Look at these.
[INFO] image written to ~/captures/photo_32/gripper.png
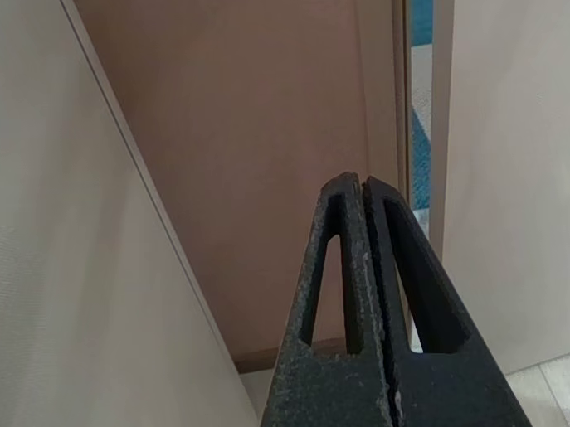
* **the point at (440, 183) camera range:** 577mm
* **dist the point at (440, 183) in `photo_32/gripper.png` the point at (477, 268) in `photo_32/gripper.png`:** 142mm
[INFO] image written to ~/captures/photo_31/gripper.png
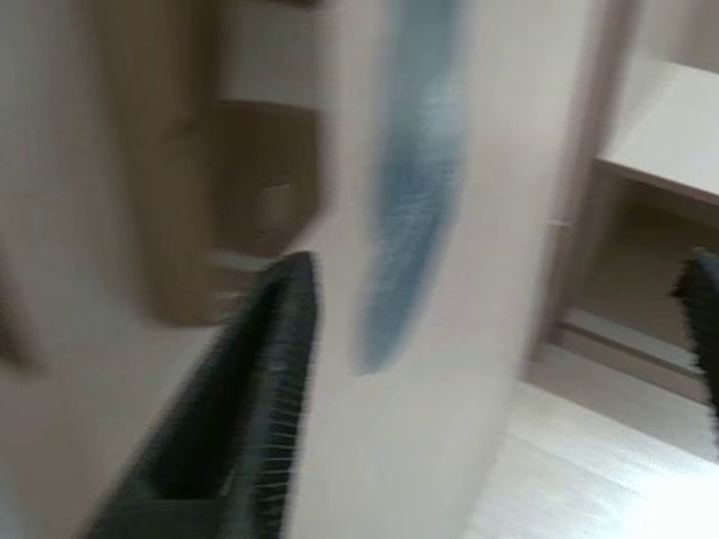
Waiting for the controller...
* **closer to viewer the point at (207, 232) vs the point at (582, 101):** the point at (207, 232)
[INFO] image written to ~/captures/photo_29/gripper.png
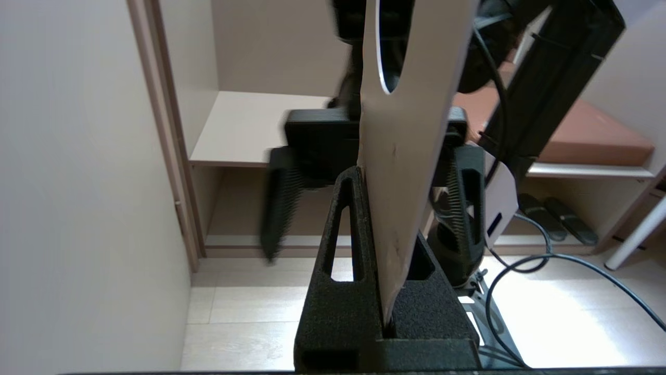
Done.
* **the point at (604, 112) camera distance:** 1245mm
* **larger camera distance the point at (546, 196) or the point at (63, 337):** the point at (546, 196)
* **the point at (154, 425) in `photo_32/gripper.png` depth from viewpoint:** 437mm
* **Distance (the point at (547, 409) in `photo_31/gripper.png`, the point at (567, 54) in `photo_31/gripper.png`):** 620mm
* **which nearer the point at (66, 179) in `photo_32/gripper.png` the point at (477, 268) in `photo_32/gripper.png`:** the point at (66, 179) in `photo_32/gripper.png`
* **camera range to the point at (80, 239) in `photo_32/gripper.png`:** 380mm
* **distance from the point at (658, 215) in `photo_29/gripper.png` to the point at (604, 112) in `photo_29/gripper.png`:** 401mm
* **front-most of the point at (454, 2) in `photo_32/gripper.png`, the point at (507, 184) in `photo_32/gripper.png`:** the point at (454, 2) in `photo_32/gripper.png`
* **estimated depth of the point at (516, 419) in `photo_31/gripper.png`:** 1190mm
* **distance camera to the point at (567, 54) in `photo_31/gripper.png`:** 820mm
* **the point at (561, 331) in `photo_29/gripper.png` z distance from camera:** 1039mm
